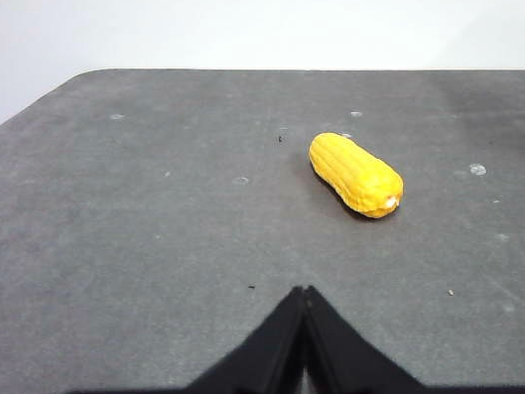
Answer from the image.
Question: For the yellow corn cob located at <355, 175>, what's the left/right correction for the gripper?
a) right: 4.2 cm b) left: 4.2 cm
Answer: a

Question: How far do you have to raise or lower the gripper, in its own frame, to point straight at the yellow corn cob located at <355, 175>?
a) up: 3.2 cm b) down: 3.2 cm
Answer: b

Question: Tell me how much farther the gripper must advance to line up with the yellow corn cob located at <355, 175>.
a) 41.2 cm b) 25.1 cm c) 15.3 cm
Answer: b

